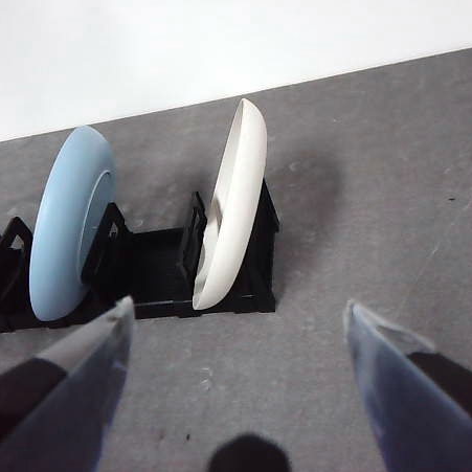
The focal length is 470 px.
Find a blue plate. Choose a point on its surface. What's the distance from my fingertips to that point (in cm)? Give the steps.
Where the fingertips would meet: at (241, 314), depth ≈ 13.4 cm
Blue plate: at (71, 220), depth ≈ 40.5 cm
Ahead = object depth − fingertip depth = 40.5 − 13.4 = 27.1 cm
Right of the fingertips ≈ -14.5 cm
Down from the fingertips ≈ -2.9 cm
Distance = √(ahead² + right² + down²) = √(27.1² + (-14.5)² + (-2.9)²) = 30.9 cm
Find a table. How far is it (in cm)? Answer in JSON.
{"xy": [423, 183], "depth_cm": 52.1}
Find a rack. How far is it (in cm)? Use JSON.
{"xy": [119, 271], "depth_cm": 54.4}
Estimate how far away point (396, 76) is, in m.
0.67
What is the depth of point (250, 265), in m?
0.42
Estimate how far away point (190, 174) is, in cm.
65.3
